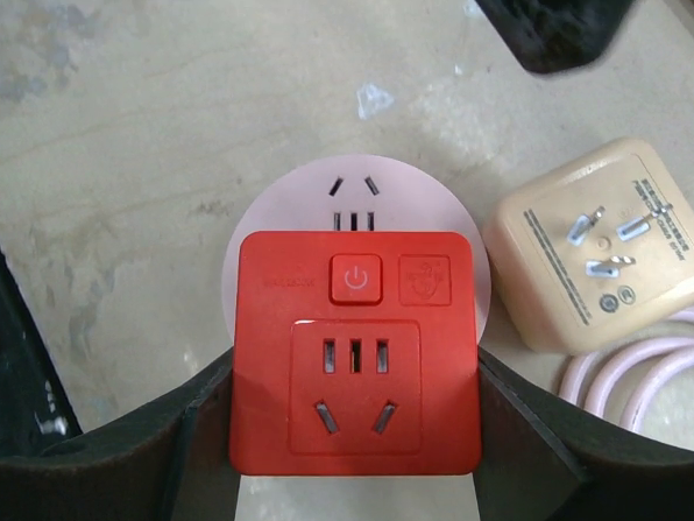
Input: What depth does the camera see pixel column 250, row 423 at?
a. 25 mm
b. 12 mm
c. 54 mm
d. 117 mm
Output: d
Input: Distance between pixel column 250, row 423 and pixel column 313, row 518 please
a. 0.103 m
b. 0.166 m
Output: a
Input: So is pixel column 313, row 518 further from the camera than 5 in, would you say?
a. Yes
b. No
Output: a
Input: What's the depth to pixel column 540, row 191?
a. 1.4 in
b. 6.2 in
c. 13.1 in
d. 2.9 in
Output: b
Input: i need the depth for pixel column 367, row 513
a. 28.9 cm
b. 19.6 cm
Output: b
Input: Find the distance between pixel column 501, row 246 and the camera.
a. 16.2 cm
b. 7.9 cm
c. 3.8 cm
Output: a
